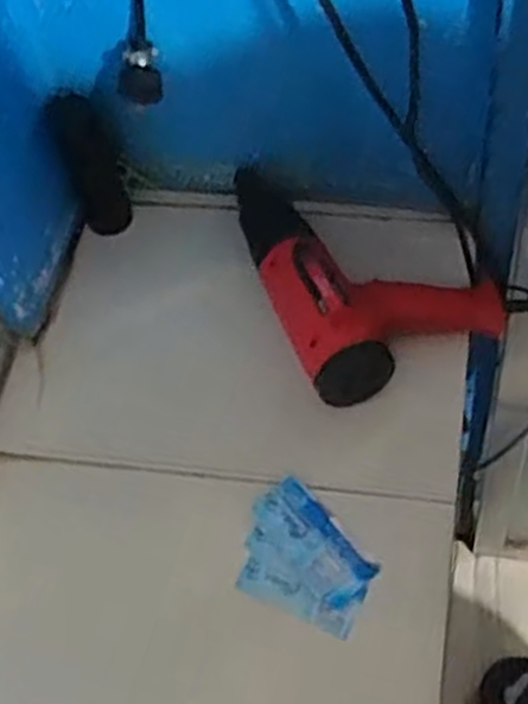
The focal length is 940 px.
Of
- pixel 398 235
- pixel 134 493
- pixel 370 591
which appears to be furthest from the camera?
pixel 398 235

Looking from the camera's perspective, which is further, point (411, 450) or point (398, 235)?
point (398, 235)

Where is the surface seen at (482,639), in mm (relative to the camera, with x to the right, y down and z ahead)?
(347, 452, 1487)

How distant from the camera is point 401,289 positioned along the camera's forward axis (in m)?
0.830

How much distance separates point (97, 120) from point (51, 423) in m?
0.282

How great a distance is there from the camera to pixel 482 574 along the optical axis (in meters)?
1.509

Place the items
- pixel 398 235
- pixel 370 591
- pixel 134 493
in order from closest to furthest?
pixel 370 591, pixel 134 493, pixel 398 235

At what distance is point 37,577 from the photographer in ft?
2.582

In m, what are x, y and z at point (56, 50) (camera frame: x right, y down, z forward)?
(-0.181, -0.265, 0.832)

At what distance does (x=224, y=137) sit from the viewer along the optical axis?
898 mm

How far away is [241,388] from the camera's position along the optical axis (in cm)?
86.7

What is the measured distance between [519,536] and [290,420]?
0.797 meters

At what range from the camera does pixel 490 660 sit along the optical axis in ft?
4.841

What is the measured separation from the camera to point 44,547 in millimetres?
800

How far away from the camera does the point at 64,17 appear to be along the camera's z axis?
808 mm

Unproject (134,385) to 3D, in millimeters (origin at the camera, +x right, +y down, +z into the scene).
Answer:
(-115, 29, 872)

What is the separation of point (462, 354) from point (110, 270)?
1.165 feet

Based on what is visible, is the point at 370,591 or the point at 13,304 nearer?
the point at 370,591

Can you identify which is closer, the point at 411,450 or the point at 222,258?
the point at 411,450

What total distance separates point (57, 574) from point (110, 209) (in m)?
0.362

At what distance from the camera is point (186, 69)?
32.92 inches

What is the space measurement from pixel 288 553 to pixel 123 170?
16.65 inches

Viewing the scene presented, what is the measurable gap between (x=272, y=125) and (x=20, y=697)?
0.522m
